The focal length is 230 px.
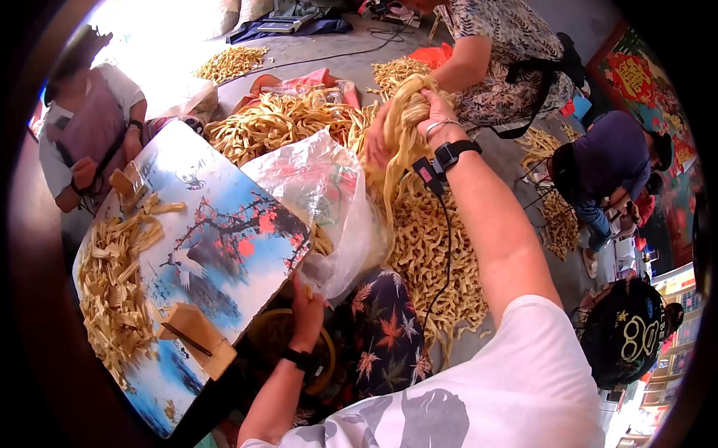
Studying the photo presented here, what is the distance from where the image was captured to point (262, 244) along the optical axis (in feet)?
1.20

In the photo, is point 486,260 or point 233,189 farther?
point 233,189

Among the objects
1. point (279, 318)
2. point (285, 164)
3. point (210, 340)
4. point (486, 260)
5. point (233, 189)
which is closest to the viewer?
point (486, 260)

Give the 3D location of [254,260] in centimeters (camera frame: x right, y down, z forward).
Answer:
(-17.2, 2.7, 35.4)

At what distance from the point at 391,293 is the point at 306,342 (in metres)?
0.20

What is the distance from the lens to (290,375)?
1.113 ft

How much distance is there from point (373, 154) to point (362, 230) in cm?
18.1

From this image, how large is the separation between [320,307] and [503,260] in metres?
0.34

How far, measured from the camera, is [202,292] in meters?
0.32

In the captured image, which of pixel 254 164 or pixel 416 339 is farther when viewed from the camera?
pixel 254 164

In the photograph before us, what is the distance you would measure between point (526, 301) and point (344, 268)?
36.8cm

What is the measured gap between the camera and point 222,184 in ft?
1.25

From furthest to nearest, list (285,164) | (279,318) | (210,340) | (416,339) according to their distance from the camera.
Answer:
(279,318)
(285,164)
(416,339)
(210,340)

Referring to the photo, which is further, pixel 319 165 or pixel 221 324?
pixel 319 165

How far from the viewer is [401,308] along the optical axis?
0.47 m

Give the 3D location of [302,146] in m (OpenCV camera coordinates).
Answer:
(-0.152, -0.266, 0.579)

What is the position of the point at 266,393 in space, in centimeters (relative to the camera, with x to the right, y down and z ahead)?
(-15.4, 25.0, 30.5)

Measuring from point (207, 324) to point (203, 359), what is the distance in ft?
0.21

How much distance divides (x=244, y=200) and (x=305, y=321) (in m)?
0.25

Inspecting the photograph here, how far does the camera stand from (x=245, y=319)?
32.5 cm

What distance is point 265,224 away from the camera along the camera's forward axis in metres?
0.37

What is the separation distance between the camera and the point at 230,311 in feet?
1.06

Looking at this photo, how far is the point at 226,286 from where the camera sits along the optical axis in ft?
1.10
